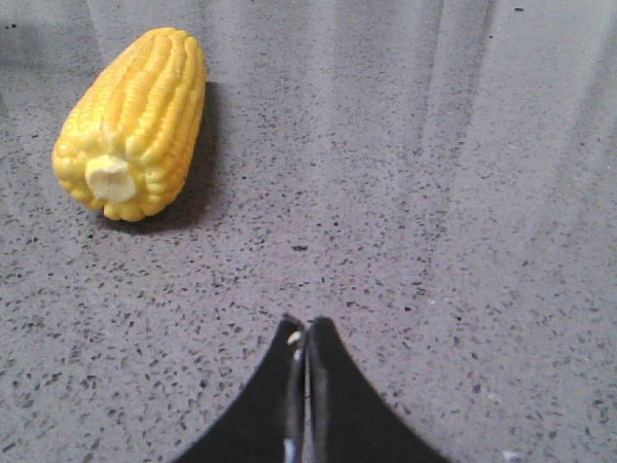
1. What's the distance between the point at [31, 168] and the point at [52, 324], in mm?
107
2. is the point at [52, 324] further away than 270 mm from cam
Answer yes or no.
No
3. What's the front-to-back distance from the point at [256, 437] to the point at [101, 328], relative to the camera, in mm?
99
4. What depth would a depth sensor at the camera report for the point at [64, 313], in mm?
175
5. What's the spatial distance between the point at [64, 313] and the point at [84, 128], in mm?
67
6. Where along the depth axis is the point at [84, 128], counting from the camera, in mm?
186
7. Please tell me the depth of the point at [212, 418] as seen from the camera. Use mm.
147
